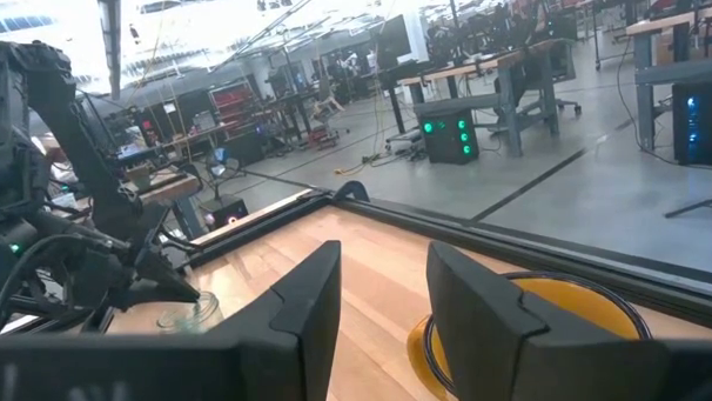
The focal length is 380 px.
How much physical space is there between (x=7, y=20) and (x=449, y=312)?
4.904 m

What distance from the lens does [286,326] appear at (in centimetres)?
6.0

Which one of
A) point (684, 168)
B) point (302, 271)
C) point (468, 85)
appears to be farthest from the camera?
point (468, 85)

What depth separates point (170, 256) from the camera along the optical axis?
2.259 ft

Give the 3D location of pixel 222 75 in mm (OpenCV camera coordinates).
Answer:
(-1592, -1485, 4459)

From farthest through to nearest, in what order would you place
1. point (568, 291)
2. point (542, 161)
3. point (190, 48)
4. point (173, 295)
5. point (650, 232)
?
point (190, 48)
point (542, 161)
point (650, 232)
point (173, 295)
point (568, 291)

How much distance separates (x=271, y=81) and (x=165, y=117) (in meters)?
1.332

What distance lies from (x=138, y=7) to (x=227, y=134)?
1.590 metres

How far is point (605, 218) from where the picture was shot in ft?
6.742

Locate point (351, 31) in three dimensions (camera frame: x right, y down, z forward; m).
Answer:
(-0.056, -2.220, 4.936)

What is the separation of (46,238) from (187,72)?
14.786ft

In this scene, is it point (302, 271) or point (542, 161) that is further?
point (542, 161)

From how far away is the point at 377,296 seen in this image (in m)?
0.435

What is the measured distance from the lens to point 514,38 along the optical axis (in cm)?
338.7

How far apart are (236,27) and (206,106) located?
1.004 m

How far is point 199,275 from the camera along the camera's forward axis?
25.62 inches

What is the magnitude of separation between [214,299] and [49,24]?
4.527 meters

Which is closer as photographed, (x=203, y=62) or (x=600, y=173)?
(x=600, y=173)

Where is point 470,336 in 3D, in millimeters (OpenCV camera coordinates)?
(24, 28, 78)

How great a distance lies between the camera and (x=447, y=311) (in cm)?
8.9

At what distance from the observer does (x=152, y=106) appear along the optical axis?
4.092 m

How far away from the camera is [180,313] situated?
44.0 cm

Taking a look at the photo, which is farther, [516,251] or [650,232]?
[650,232]
